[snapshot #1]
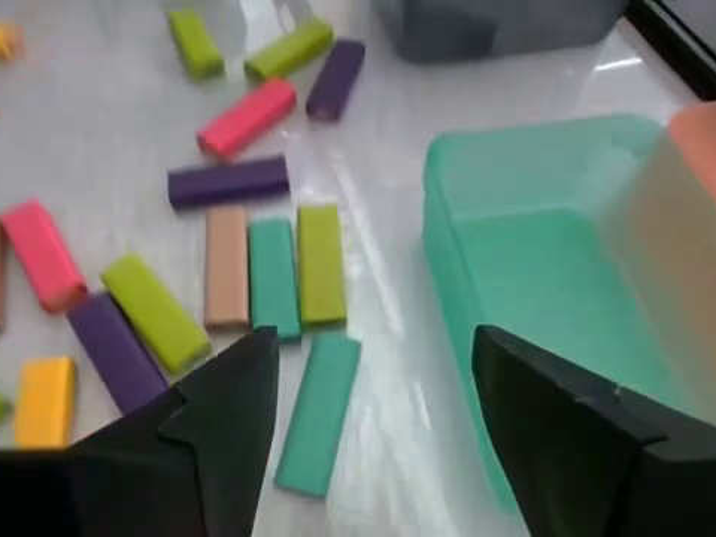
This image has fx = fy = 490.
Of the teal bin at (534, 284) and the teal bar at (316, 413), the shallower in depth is the teal bar.
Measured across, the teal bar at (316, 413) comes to 24 millimeters.
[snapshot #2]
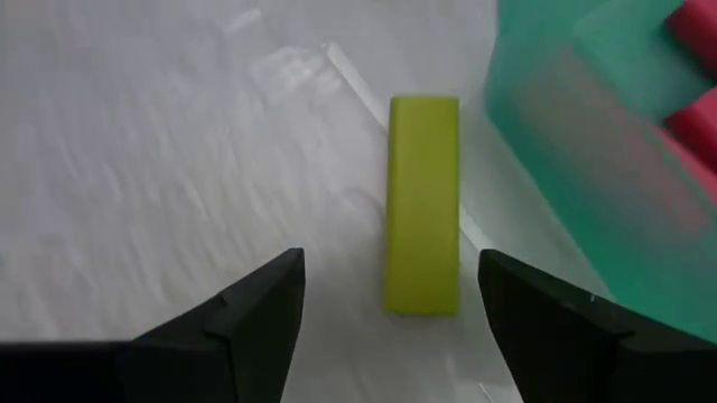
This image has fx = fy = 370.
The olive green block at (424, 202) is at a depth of 126 millimeters.
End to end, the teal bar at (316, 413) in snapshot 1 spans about 78 millimeters.
